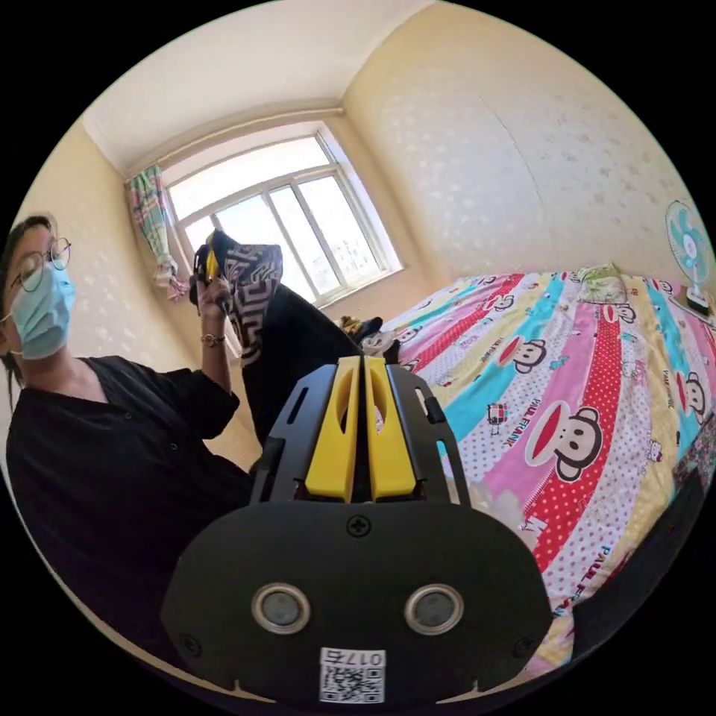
> Where along the depth axis is point column 396, row 304, counting from the camera? Reply in plain English.
Point column 396, row 304 lies at roughly 2.32 m from the camera.
> Tell me the distance between the camera and point column 382, row 206. Reply in plain English.
The estimated depth of point column 382, row 206 from the camera is 2.11 m.
> Point column 530, row 363 or point column 397, row 186: which one is farther away from the camera? Reply in plain English.
Of point column 530, row 363 and point column 397, row 186, the more distant from the viewpoint is point column 397, row 186.
> How far from the camera would you say point column 371, row 235 is? Reply in plain English.
In camera coordinates, point column 371, row 235 has a depth of 2.31 m.
> At what distance from the camera does point column 428, row 279 appear? Reply in plain English.
In this image, the depth of point column 428, row 279 is roughly 2.42 m.
